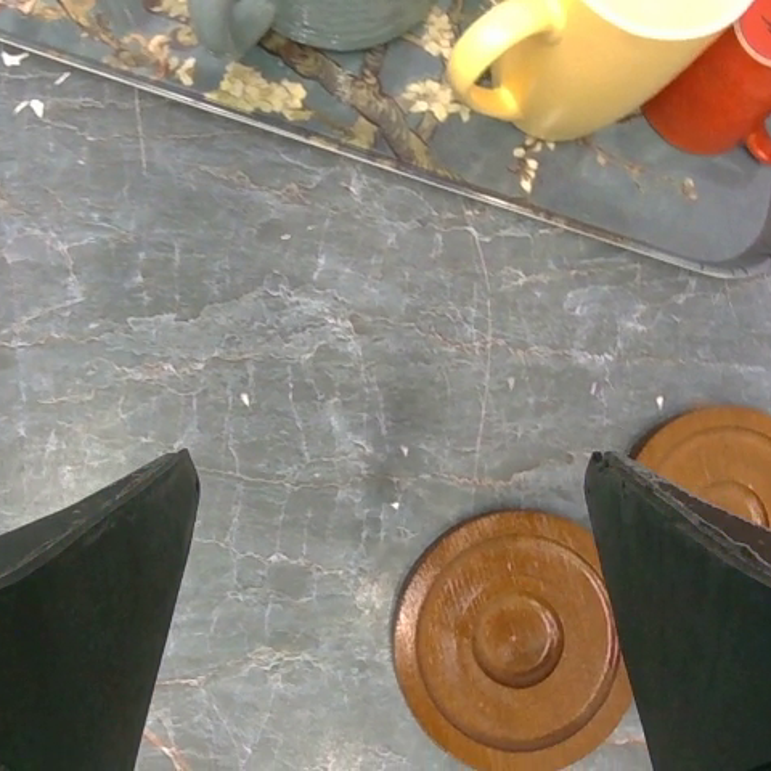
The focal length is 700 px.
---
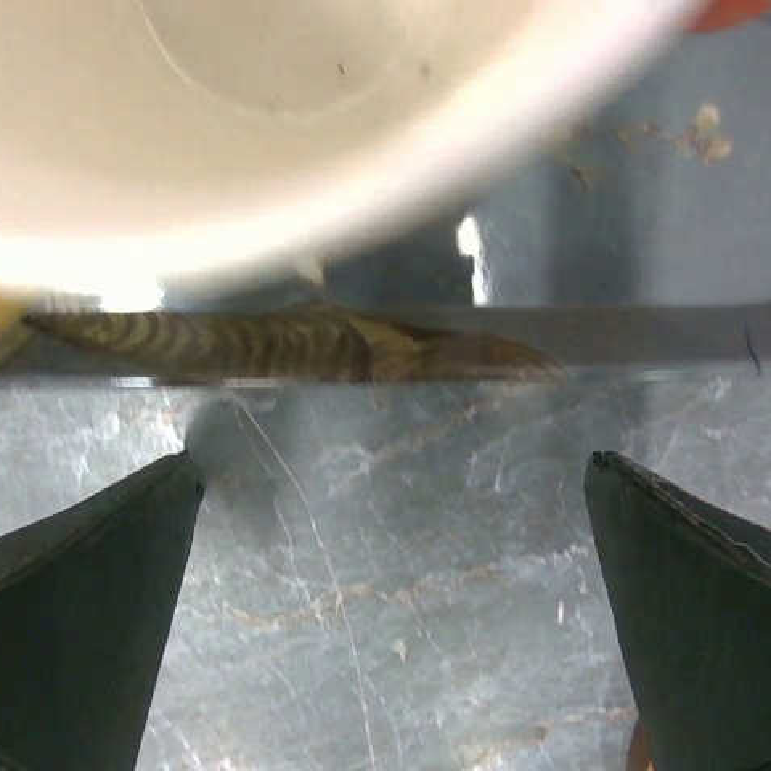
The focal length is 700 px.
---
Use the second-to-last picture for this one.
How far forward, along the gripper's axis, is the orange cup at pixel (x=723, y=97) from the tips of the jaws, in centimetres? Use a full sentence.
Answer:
Looking down the gripper's axis, the fingertips are behind the orange cup at pixel (x=723, y=97) by 20.9 cm.
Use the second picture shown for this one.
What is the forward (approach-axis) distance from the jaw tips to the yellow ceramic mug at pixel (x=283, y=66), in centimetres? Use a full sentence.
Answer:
The forward offset of the yellow ceramic mug at pixel (x=283, y=66) from the gripper's fingertips along the gripper's pointing direction is 4.8 cm.
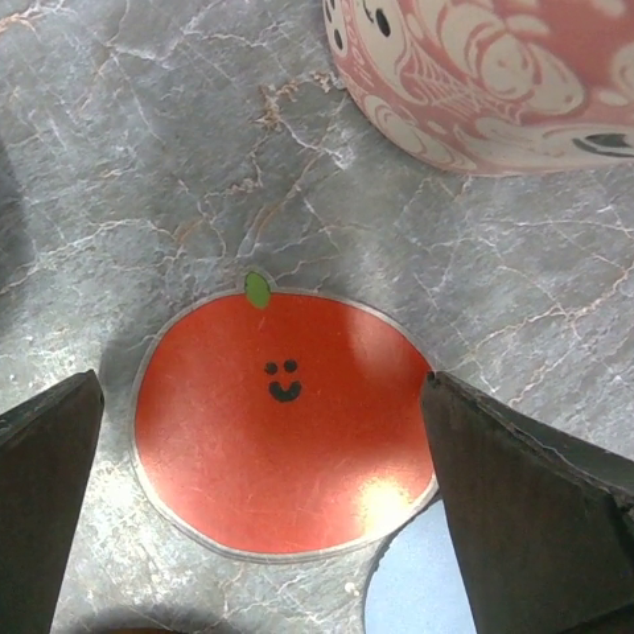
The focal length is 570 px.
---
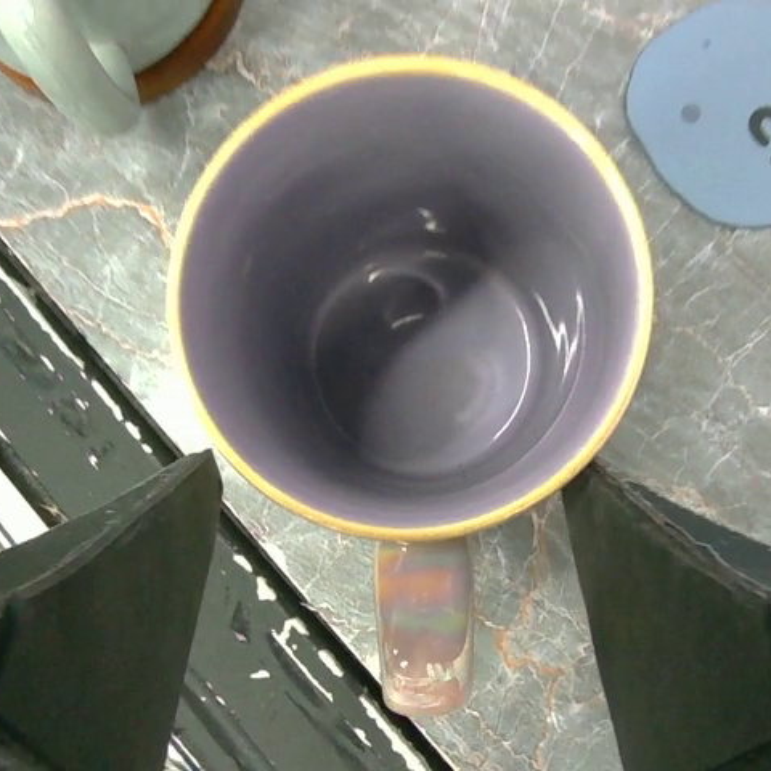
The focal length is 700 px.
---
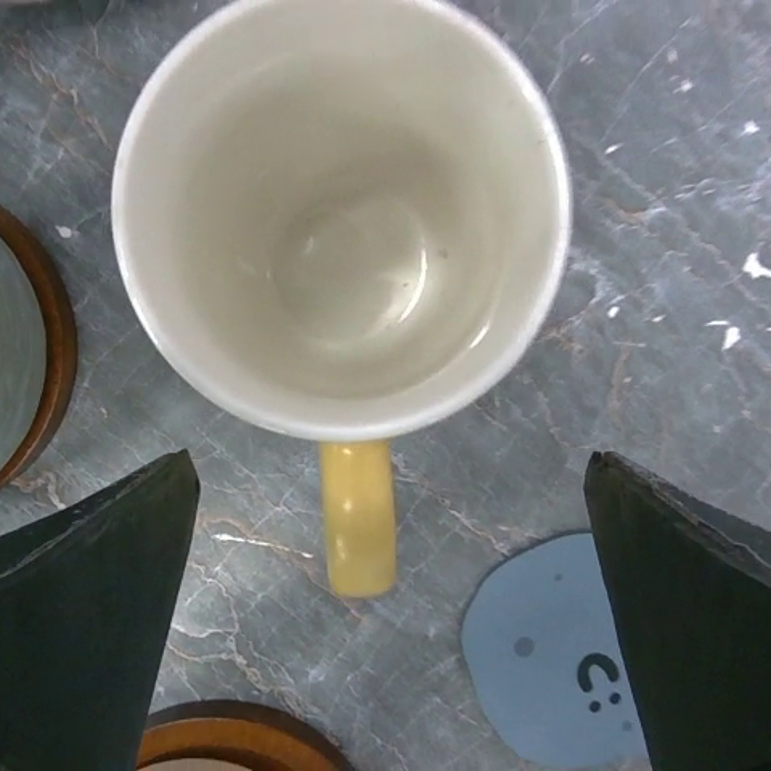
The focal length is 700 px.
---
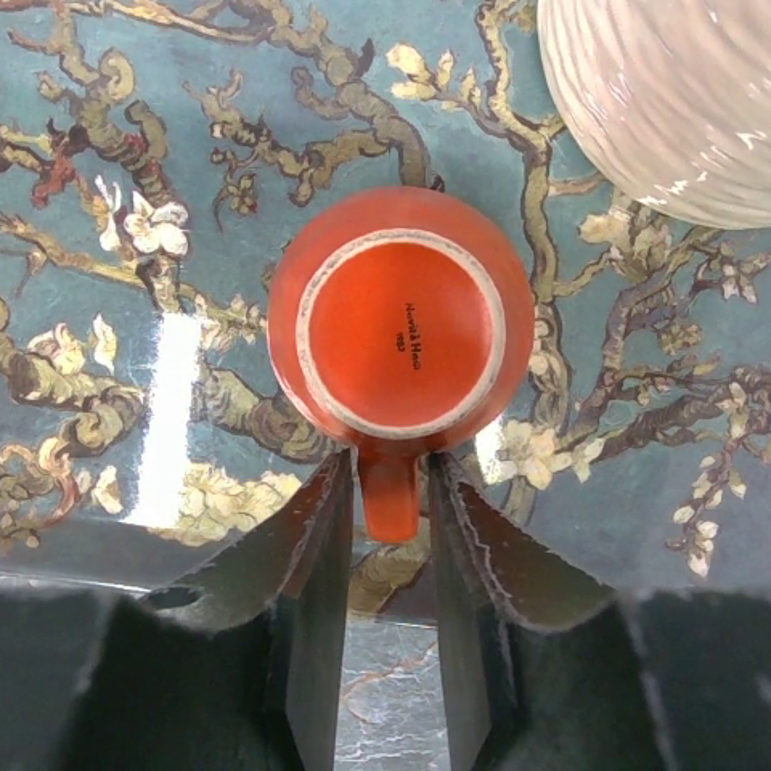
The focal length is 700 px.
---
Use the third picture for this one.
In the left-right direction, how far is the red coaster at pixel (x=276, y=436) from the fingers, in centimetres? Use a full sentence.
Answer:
The arm's lateral step to align the jaws with the red coaster at pixel (x=276, y=436) is 0.5 cm to the right.
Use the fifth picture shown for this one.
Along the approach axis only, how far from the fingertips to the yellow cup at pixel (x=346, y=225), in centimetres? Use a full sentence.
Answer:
The along-axis distance from the fingertips to the yellow cup at pixel (x=346, y=225) works out to 9.5 cm.
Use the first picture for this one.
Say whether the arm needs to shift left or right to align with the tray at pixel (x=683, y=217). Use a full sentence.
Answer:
The tray at pixel (x=683, y=217) is positioned to the gripper's right.
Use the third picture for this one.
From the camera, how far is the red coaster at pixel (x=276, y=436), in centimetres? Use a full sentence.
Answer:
The distance between the lens and the red coaster at pixel (x=276, y=436) is 15.9 cm.
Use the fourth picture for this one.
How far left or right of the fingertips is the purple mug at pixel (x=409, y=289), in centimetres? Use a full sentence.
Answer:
Taken left-right from the claw, the purple mug at pixel (x=409, y=289) is located 0.5 cm to the right.
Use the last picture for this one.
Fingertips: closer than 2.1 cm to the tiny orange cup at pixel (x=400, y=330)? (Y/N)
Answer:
N
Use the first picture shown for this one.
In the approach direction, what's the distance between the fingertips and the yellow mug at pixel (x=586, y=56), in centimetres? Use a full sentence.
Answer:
The gripper's remaining advance to be level with the yellow mug at pixel (x=586, y=56) is 16.6 cm.
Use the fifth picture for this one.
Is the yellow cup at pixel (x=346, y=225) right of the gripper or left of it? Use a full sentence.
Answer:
To reach the yellow cup at pixel (x=346, y=225), the hand has to go left.
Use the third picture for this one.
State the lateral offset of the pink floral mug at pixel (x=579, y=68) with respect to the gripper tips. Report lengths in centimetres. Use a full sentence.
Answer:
The sideways correction needed to align the end effector with the pink floral mug at pixel (x=579, y=68) is 3.4 cm to the right.
